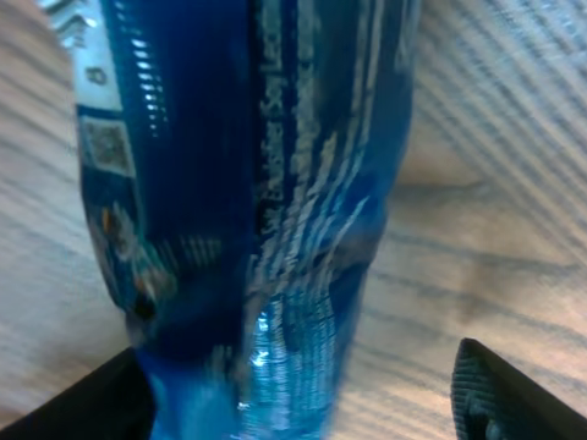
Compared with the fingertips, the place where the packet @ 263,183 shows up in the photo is higher.
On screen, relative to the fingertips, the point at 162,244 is higher.
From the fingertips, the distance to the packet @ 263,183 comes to 5.6 cm.
